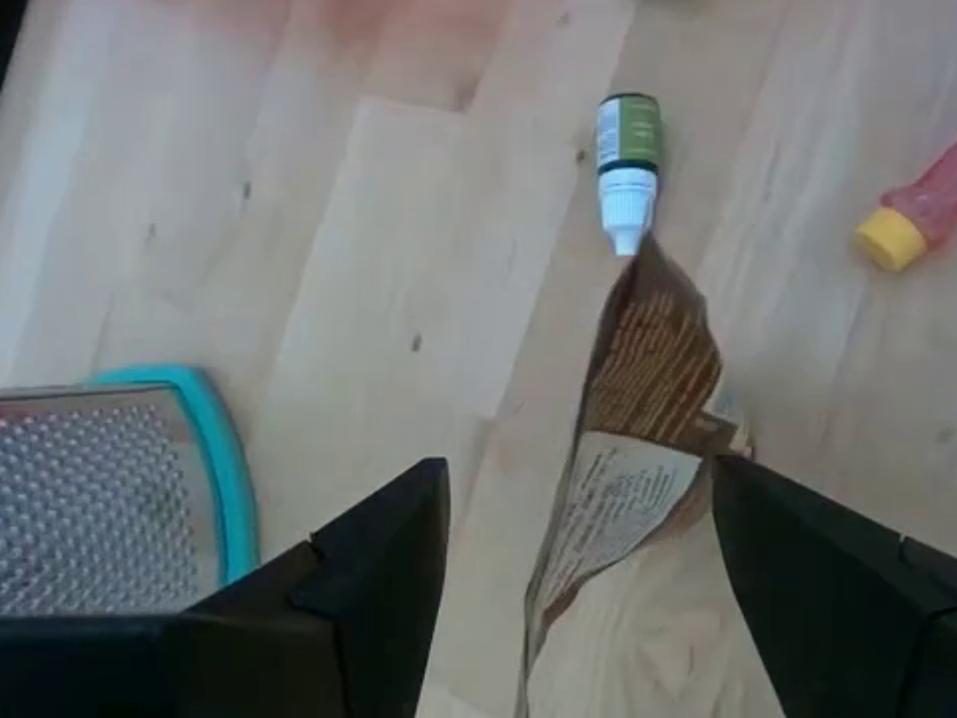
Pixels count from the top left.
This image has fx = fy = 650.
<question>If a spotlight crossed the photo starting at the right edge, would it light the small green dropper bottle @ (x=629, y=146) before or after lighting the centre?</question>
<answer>Before</answer>
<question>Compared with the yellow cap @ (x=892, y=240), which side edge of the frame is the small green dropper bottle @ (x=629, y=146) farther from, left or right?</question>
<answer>Right</answer>
